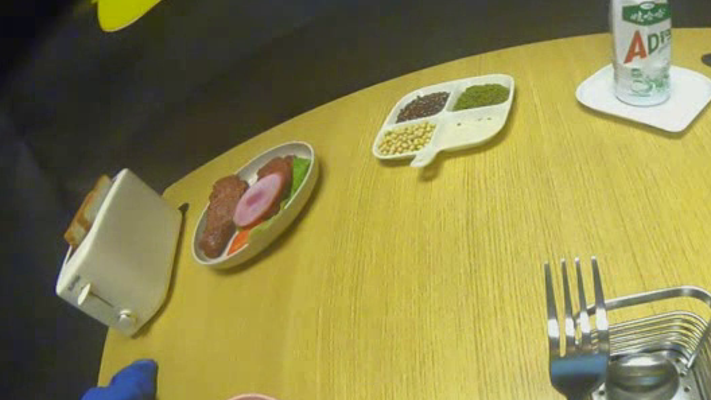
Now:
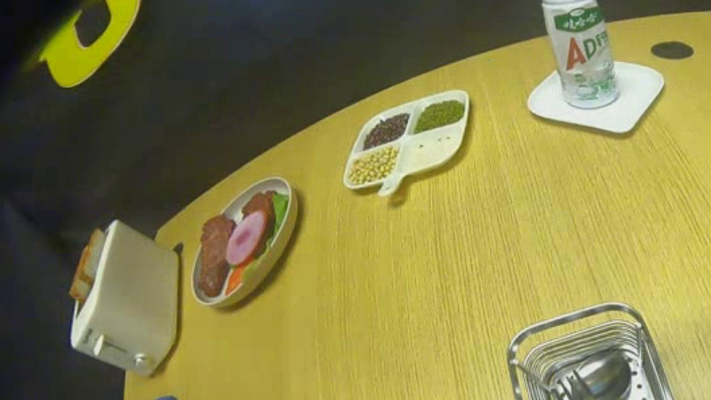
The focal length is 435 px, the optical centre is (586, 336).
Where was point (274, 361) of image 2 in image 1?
[270, 332]
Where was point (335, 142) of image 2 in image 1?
[368, 112]
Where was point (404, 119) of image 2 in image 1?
[443, 97]
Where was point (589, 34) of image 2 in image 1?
[655, 29]
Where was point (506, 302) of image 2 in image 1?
[543, 288]
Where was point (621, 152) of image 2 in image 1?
[671, 152]
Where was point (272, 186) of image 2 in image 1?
[294, 150]
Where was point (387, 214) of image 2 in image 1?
[415, 188]
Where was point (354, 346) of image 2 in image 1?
[364, 323]
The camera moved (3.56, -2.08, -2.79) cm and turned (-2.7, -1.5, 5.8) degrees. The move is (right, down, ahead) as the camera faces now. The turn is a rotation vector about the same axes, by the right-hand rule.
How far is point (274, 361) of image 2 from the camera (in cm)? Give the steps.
Same point in image 1: (270, 332)
Lens distortion: too large to triangulate
Depth by eye ≈ 37.1 cm
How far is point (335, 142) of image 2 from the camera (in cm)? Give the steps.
Same point in image 1: (368, 112)
Lens distortion: too large to triangulate
Depth by eye ≈ 49.5 cm
